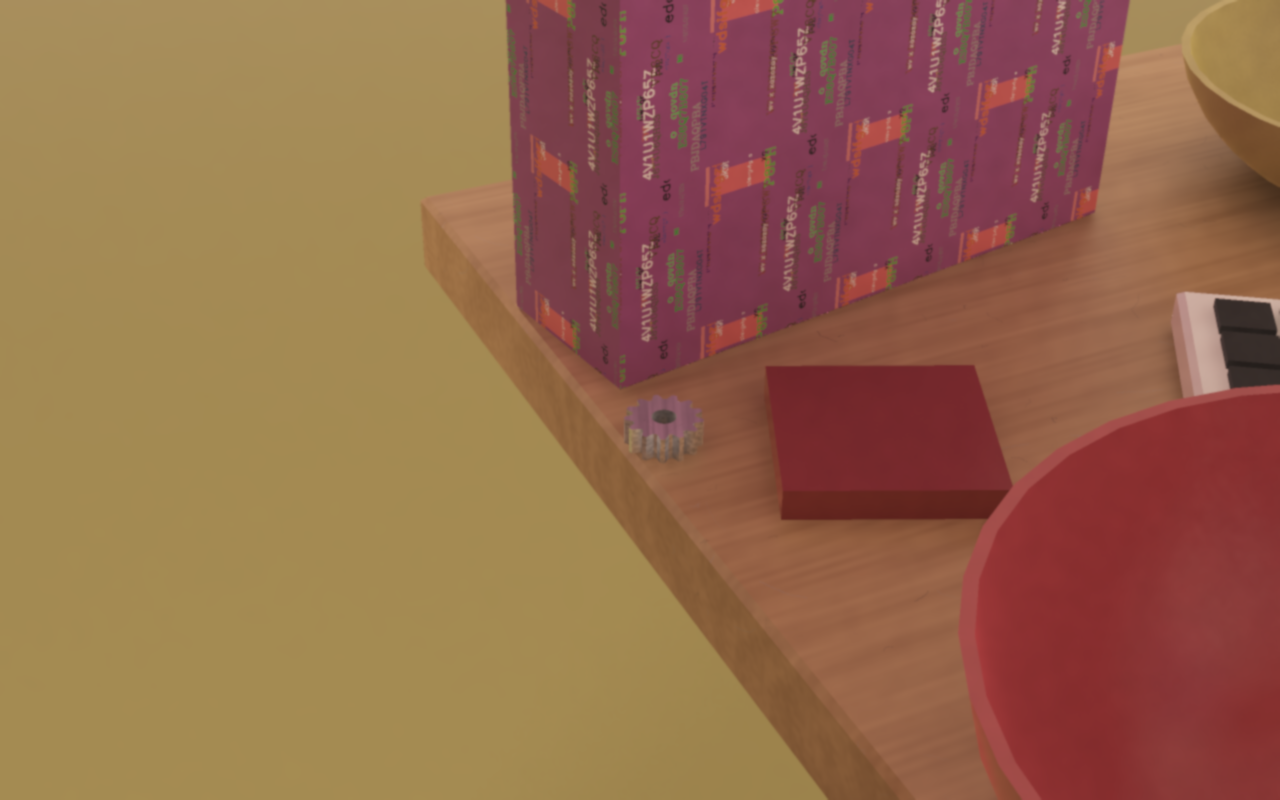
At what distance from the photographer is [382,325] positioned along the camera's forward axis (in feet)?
6.365

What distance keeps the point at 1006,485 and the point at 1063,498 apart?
95 millimetres

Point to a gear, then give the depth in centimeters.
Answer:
[663, 428], 49.1 centimeters

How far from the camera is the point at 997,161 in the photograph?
1.873 ft

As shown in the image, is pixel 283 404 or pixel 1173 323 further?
pixel 283 404

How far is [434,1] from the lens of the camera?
2.727 meters

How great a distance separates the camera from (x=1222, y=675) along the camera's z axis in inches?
15.58

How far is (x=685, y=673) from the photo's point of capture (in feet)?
4.868

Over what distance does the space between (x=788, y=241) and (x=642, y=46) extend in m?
0.091

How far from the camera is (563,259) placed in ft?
1.719

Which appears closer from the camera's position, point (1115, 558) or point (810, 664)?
point (1115, 558)

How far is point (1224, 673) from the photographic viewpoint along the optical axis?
39.6 cm

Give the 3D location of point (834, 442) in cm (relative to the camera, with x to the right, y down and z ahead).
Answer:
(5.2, 1.1, 48.3)

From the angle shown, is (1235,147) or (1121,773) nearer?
(1121,773)

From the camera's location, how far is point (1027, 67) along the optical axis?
21.97 inches

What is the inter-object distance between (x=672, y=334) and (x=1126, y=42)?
7.409 feet

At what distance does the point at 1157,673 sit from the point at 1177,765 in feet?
0.065

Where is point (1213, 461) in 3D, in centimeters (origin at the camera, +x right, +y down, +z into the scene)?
(12.6, 1.4, 39.5)
